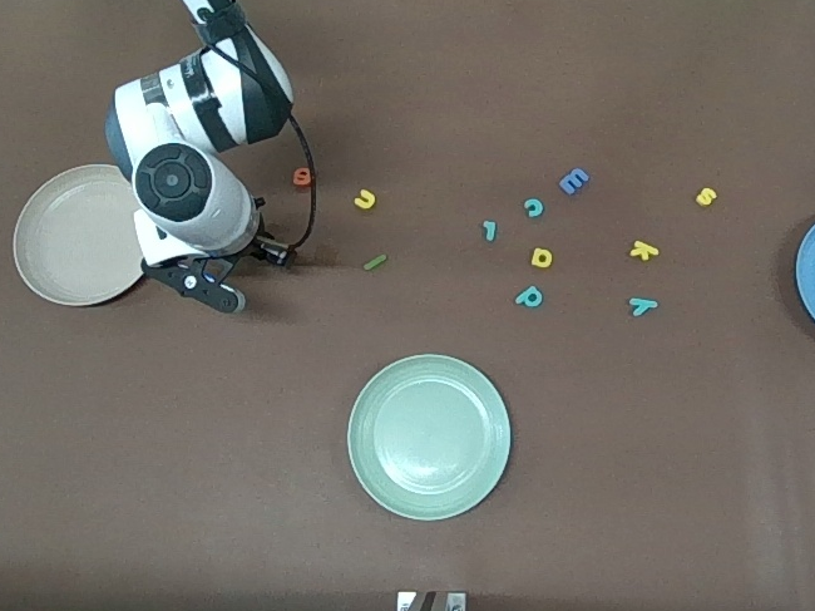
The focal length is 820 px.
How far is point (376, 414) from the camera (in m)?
1.034
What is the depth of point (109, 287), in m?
1.081
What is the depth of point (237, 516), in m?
0.999
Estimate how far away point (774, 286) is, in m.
1.094
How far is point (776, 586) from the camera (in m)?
0.968
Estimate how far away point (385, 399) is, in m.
1.039
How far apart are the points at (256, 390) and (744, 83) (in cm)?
81.0
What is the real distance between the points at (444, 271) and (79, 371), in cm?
49.1
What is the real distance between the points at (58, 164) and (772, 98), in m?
1.025
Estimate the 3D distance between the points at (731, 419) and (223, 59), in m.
0.746
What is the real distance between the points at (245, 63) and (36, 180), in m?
0.524
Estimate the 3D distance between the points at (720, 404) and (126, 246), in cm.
80.9
